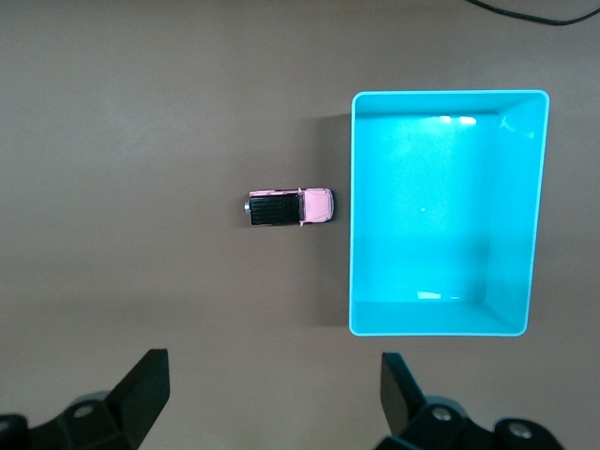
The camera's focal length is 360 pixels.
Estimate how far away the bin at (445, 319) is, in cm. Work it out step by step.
Real span ≈ 25.0 cm
Edge pixels: (351, 212), (538, 214)
Apparent span = √((538 − 351)² + (214 − 212)²) = 187 px
Depth = focal length × real span ÷ apparent span = 360 × 25.0 ÷ 187 = 48.1 cm
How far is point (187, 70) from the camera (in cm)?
54.2
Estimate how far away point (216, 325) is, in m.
0.608
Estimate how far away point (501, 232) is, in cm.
52.4
